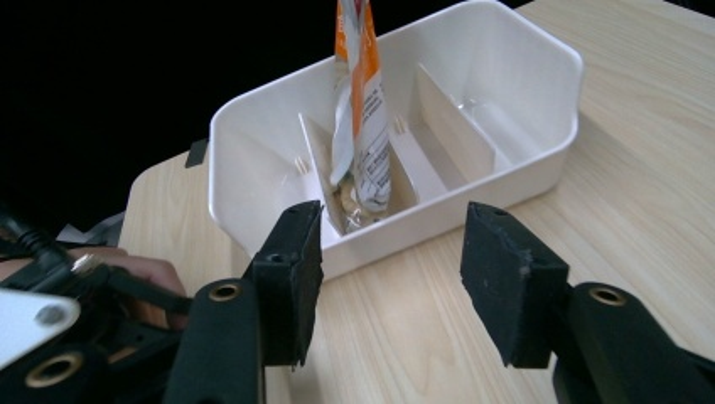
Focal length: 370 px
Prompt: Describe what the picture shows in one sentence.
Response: An open black gripper faces a white divided container with an orange and white package in it, on a light wood-grain table, with part of a person's hand visible at the left.

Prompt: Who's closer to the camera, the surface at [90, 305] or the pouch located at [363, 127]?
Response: the surface at [90, 305]

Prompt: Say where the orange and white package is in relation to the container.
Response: The orange and white package is standing in the middle compartment of the white container.

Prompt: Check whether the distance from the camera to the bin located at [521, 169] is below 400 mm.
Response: yes

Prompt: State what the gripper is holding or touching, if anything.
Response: The gripper's jaws are open and aren't holding anything.

